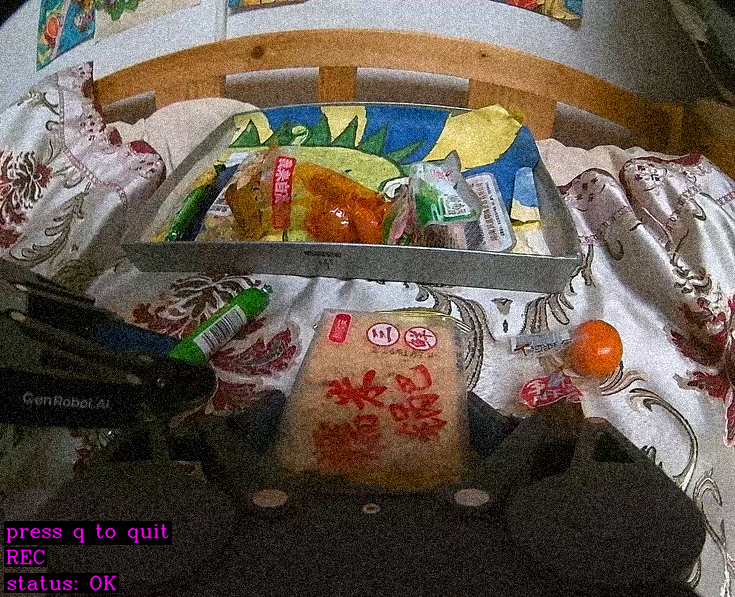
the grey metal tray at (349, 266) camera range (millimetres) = 218
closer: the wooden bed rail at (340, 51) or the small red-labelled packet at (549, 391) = small red-labelled packet
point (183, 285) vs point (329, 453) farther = point (183, 285)
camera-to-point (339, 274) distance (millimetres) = 225
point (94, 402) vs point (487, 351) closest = point (94, 402)
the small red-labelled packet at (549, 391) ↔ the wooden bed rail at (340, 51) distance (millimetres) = 424
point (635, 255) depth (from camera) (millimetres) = 197
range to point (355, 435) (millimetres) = 112
